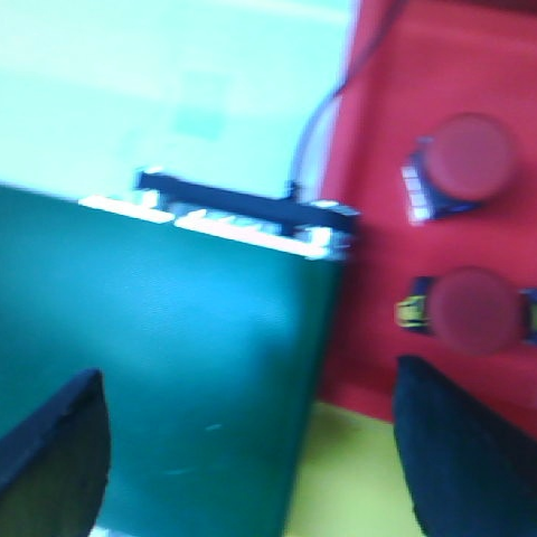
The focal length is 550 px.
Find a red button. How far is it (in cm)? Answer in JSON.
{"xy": [473, 304], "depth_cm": 23.2}
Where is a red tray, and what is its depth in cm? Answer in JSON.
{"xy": [528, 69], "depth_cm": 31.0}
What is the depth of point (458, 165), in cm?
23.8
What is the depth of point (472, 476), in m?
0.081
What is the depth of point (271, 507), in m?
0.248
